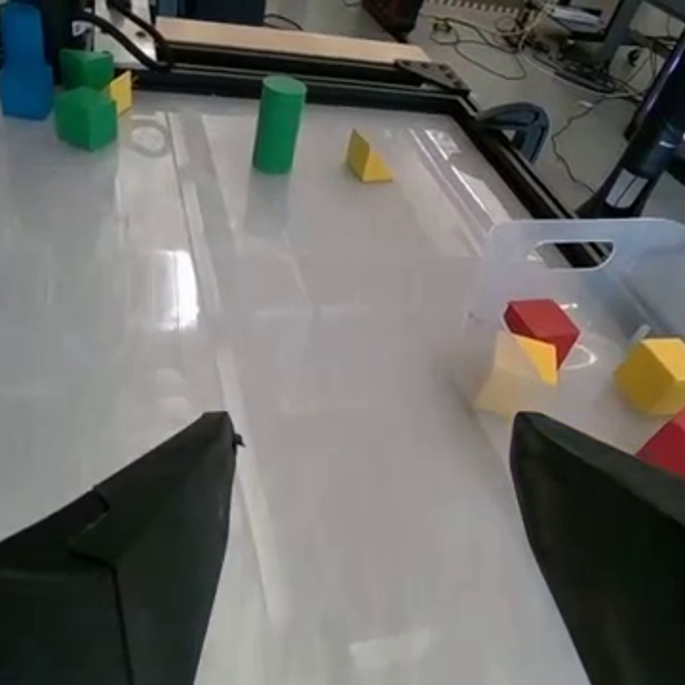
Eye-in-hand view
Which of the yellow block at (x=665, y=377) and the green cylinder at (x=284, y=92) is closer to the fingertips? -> yellow block
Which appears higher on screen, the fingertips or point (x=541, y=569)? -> the fingertips
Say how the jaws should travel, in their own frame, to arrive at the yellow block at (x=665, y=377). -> 0.179 m to the right, 0.077 m down, 0.204 m forward
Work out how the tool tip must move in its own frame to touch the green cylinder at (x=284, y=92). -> 0.027 m to the left, 0.067 m up, 0.367 m forward
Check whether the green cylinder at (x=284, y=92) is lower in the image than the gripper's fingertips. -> no
